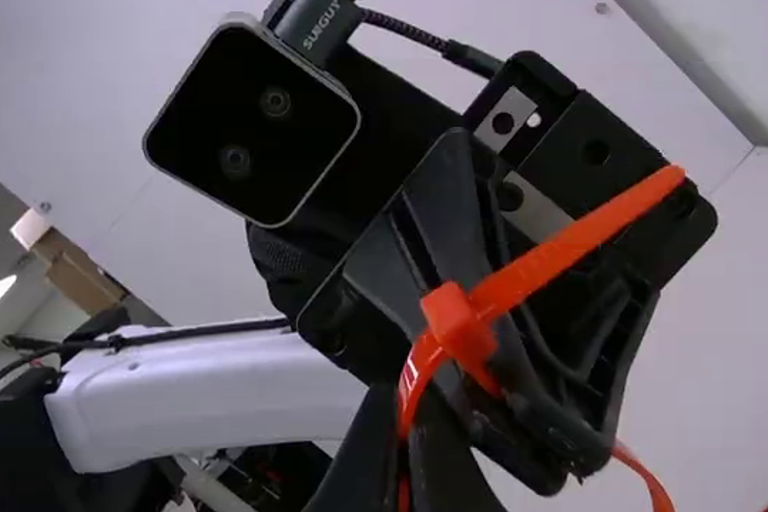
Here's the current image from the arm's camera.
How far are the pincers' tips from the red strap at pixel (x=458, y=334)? 1 inch
